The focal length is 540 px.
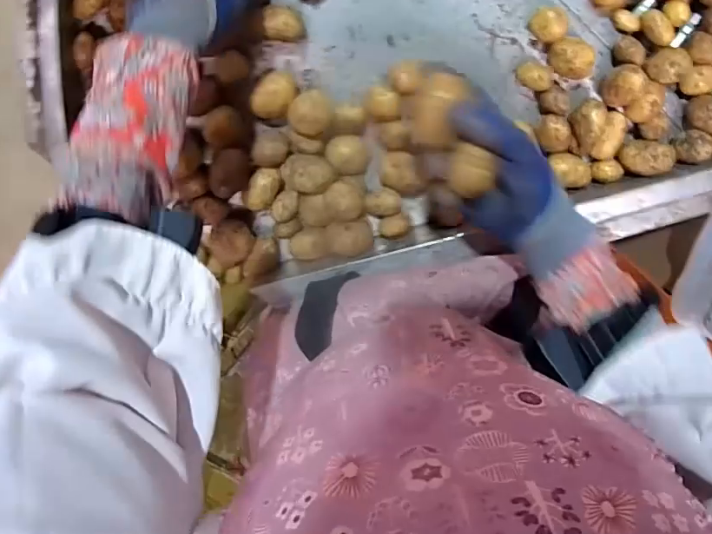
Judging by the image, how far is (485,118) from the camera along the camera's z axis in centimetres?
35.8

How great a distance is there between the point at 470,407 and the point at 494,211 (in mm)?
190

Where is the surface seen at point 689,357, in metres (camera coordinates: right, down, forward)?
(0.246, 0.070, 0.338)

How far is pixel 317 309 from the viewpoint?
0.44 m

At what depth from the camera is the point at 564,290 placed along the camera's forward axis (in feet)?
1.24

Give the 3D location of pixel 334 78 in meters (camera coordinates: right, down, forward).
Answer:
(-0.023, -0.185, 0.503)

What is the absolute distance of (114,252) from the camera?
28.0cm

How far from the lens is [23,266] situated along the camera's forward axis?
0.26 m

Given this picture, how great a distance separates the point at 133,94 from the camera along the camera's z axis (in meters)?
0.30

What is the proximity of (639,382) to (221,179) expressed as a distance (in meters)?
0.41

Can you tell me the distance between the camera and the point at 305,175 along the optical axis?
1.655 ft

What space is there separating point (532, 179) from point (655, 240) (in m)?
0.39

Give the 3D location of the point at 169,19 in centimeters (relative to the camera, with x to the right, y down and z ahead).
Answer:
(-13.4, -17.2, 33.1)

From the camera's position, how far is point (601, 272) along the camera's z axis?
1.224 feet

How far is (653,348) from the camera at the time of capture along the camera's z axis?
1.143 feet
